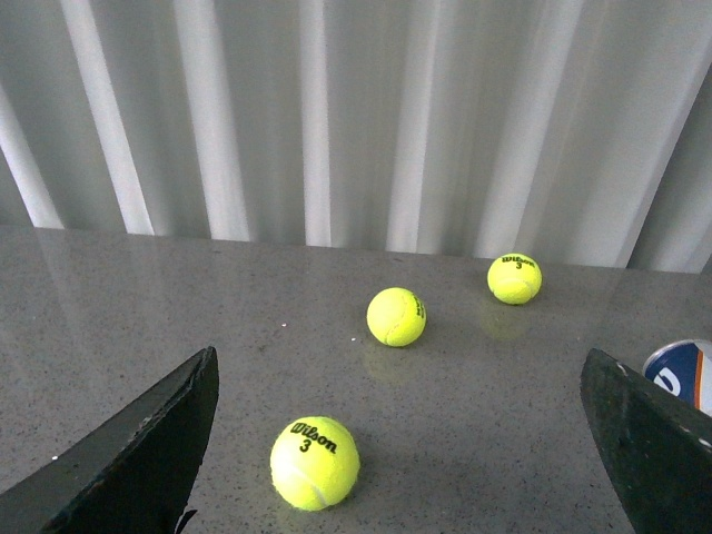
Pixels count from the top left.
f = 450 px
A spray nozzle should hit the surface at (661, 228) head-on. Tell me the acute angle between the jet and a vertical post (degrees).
86 deg
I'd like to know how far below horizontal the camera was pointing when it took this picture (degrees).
30 deg
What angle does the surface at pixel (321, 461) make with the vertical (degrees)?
54 deg
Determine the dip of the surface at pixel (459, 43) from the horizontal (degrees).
88 deg
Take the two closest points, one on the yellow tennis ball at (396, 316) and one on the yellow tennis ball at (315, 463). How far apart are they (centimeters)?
15.9 cm
